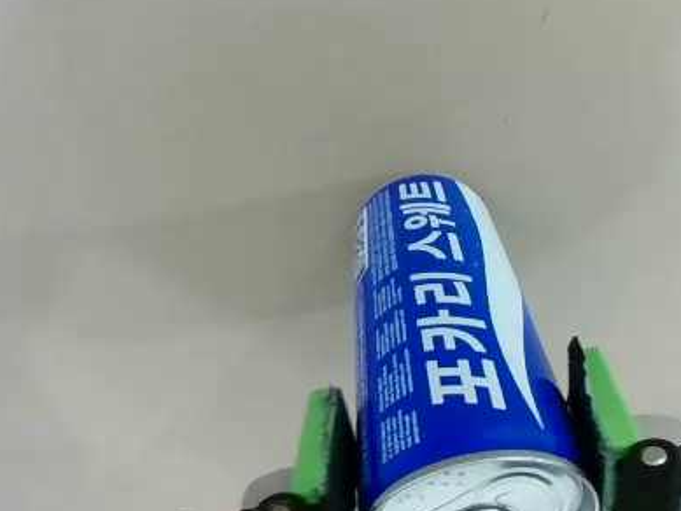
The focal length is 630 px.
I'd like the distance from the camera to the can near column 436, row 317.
About 5.3 in from the camera.
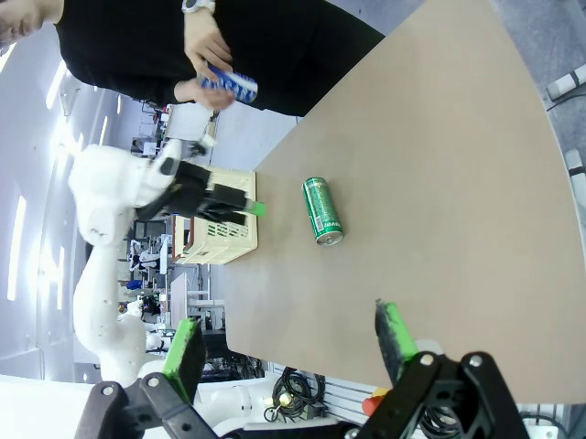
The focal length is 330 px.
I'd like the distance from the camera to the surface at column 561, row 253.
About 10.7 in from the camera.
